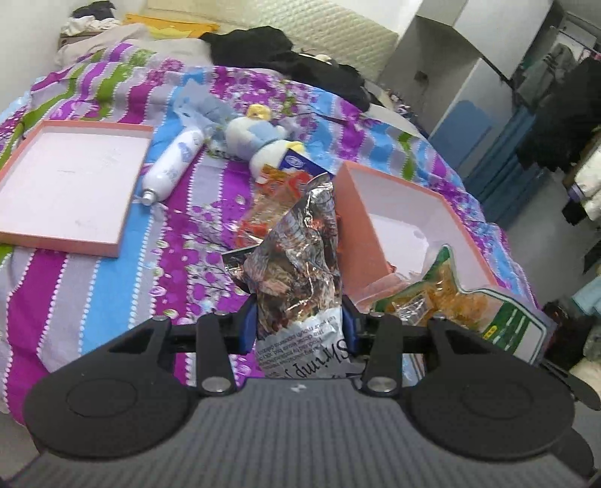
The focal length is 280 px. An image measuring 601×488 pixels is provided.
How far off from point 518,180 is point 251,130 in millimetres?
2337

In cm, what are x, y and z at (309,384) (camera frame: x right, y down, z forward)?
(0.2, 3.6, 6.1)

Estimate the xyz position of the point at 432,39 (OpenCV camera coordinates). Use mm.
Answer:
(1065, -1577, 1659)

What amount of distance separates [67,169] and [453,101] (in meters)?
2.22

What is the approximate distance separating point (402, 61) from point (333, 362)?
237.1 cm

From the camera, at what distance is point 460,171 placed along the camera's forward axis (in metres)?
2.23

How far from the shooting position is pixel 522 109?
5.476 ft

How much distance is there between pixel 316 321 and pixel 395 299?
0.290 feet

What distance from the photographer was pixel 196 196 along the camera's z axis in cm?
49.1

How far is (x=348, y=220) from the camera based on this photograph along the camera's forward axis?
1.658 ft

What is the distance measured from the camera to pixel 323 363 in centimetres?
11.6

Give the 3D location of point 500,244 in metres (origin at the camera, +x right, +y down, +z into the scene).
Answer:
(0.730, 0.032, 0.836)

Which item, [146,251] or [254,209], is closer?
[146,251]

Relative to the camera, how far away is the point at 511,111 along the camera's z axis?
1752 mm

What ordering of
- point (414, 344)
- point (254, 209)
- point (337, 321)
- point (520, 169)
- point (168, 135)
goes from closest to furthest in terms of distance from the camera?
1. point (414, 344)
2. point (337, 321)
3. point (254, 209)
4. point (168, 135)
5. point (520, 169)

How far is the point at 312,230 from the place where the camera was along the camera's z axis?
0.484ft

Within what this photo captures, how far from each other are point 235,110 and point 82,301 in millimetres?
563

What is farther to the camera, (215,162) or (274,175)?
(215,162)

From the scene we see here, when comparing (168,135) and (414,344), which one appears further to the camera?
(168,135)

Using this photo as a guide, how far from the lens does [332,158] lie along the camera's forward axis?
30.17 inches

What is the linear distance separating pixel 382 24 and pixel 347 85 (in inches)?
49.84

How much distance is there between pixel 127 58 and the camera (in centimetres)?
62.4

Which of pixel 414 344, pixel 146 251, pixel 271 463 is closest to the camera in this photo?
pixel 271 463
